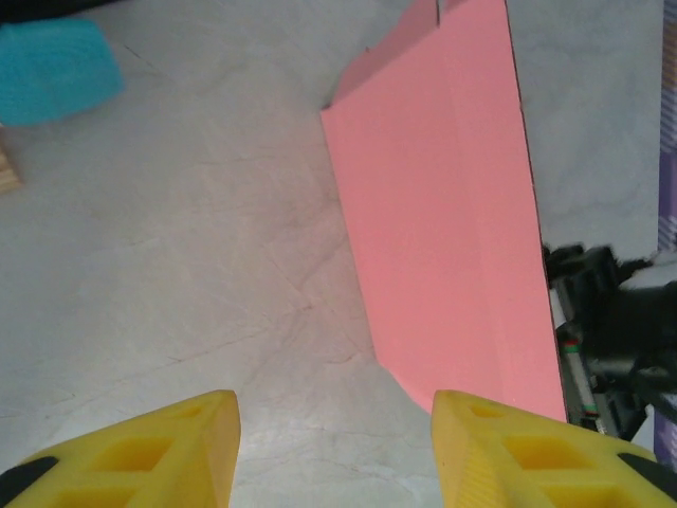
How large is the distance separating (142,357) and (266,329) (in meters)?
0.081

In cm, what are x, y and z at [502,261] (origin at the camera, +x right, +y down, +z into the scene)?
(7.0, 0.3, 16.9)

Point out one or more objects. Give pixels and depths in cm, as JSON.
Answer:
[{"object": "paper box", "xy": [444, 234], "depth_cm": 20.1}]

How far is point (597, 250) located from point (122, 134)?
29.8 centimetres

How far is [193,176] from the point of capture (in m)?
0.268

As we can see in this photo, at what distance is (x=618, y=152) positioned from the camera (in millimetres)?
475

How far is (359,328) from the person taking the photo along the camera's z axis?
328 mm

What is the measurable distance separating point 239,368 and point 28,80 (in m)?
0.202

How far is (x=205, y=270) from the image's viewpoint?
0.274 m

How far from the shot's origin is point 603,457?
0.204 feet

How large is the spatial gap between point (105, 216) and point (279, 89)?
14.3 cm

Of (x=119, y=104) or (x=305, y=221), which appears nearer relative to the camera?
(x=119, y=104)

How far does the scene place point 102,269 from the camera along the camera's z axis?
0.247 meters

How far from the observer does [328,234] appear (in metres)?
0.313

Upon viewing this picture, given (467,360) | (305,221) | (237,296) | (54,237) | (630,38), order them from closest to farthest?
(467,360) → (54,237) → (237,296) → (305,221) → (630,38)

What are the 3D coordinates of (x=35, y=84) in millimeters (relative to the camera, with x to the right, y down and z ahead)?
(-140, -81, 194)

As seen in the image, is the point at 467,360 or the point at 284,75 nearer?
the point at 467,360

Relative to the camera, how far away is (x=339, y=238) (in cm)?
31.7
